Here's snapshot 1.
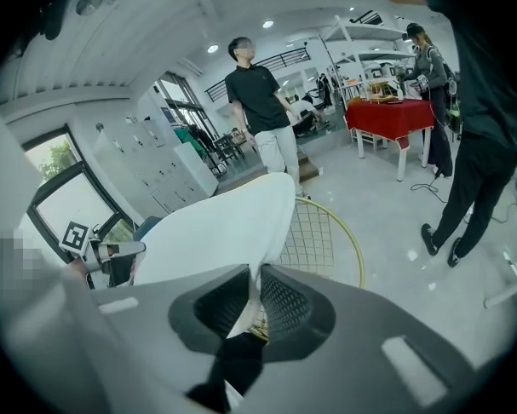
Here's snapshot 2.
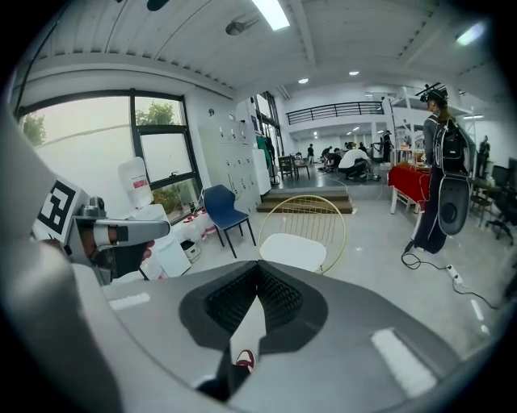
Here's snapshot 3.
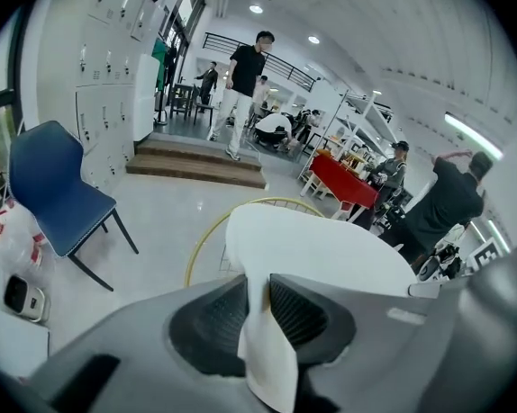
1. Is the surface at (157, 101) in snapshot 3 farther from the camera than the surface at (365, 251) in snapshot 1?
yes
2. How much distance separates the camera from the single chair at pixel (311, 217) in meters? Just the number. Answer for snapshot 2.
1.90
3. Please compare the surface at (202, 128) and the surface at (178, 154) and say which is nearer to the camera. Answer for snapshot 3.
surface at (178, 154)
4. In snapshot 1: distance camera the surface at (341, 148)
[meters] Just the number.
1.91
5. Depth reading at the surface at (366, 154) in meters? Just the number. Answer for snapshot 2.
2.04
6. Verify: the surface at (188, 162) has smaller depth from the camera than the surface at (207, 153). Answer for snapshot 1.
yes
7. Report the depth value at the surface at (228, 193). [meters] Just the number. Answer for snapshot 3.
1.55
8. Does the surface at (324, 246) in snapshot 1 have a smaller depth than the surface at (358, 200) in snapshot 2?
yes
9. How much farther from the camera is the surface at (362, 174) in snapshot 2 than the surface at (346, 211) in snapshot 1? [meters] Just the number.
1.20
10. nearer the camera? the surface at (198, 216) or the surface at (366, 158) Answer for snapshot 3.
surface at (198, 216)
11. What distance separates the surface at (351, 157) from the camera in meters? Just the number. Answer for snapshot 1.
1.60
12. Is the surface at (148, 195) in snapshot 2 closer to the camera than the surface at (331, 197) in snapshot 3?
yes
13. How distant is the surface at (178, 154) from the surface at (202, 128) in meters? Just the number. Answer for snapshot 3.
1.13
